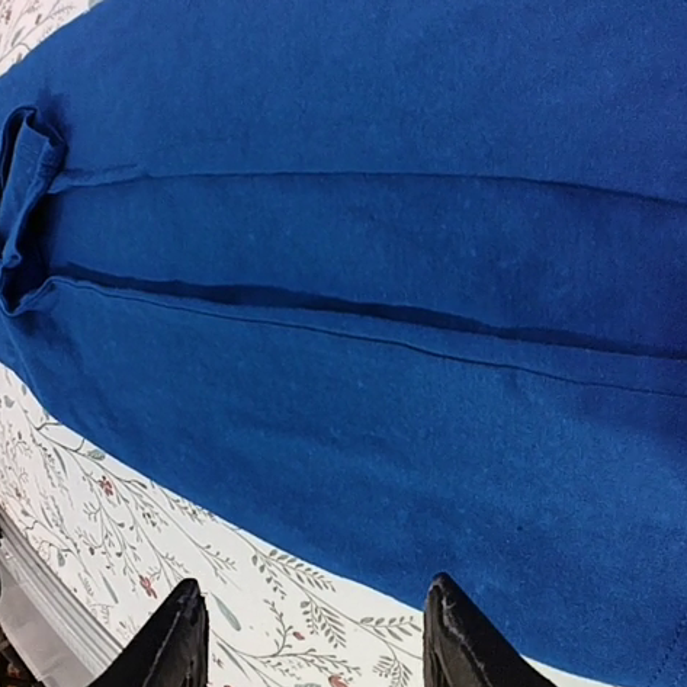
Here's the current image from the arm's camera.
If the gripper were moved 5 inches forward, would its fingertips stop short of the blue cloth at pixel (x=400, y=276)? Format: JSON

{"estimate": false}

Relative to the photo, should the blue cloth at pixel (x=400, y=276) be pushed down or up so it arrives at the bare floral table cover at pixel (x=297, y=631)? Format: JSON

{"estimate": "down"}

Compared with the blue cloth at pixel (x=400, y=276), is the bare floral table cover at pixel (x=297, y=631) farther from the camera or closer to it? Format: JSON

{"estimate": "farther"}

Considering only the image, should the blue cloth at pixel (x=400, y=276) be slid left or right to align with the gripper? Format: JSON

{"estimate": "left"}

